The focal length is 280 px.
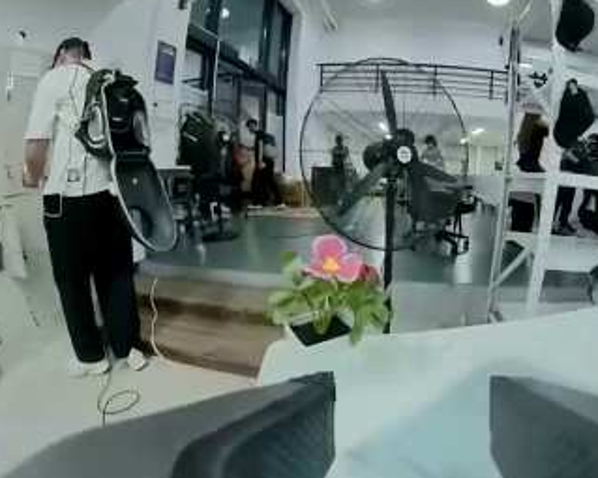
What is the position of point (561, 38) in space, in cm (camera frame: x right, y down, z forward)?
(90.1, -80.8, 62.2)

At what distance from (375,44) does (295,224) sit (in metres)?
5.358

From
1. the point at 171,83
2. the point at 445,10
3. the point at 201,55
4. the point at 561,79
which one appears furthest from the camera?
the point at 445,10

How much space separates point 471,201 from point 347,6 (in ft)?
20.759

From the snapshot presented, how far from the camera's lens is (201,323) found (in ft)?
5.831

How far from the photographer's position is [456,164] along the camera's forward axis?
3.653 feet

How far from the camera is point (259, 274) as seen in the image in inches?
81.99

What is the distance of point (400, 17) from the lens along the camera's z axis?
5618 mm

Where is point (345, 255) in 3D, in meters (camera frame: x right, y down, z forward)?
(0.046, 0.017, 0.287)

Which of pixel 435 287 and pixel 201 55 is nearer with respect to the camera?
pixel 435 287

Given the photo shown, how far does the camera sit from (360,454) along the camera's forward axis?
20.4cm

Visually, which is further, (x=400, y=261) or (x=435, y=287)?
(x=400, y=261)

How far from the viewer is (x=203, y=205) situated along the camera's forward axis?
3.940 meters

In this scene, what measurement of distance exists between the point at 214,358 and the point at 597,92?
218.1 centimetres

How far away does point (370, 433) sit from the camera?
223 mm

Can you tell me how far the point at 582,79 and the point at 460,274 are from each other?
1.419 meters

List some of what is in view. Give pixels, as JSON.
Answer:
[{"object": "person", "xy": [83, 222]}]

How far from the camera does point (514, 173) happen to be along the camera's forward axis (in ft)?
3.925
